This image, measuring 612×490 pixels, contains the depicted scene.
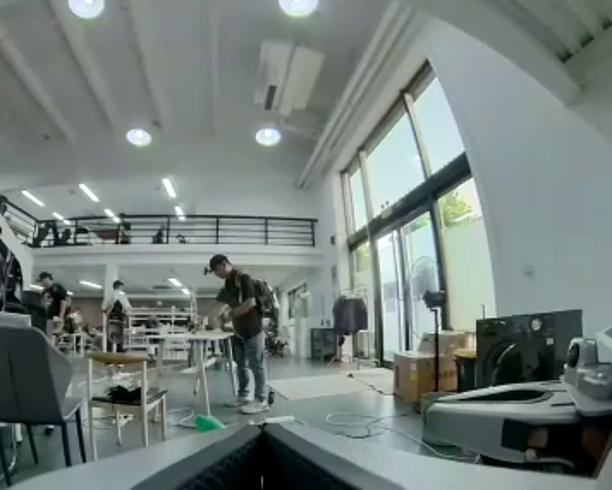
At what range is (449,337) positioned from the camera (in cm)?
259.1

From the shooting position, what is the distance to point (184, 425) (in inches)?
62.98

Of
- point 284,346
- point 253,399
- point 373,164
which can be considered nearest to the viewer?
point 253,399

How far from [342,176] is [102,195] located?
6246mm

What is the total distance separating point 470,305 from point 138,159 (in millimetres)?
7579

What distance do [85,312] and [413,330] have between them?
7321mm

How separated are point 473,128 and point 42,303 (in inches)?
212.48

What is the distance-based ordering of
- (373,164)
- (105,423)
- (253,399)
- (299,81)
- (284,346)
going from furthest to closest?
1. (284,346)
2. (373,164)
3. (299,81)
4. (253,399)
5. (105,423)

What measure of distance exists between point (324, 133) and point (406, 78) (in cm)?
198.6

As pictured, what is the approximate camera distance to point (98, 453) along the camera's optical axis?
950 mm

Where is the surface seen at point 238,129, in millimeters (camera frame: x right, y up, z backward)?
(-1643, 2989, -6329)

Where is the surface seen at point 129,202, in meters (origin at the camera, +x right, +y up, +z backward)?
(-4.560, 1.291, -5.902)

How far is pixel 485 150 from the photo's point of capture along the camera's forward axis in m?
2.499

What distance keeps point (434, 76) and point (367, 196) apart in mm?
2430

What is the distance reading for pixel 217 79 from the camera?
16.061 ft

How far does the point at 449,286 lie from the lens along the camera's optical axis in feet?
10.836

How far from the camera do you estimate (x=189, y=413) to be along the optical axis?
1.885 metres

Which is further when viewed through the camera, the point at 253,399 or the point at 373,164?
the point at 373,164

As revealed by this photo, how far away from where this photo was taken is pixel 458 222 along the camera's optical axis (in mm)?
3286

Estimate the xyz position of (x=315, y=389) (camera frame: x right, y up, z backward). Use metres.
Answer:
(0.168, -1.842, -3.013)

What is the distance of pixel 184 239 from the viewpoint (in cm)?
607.5

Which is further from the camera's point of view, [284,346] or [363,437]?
[284,346]

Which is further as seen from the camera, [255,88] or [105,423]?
[255,88]
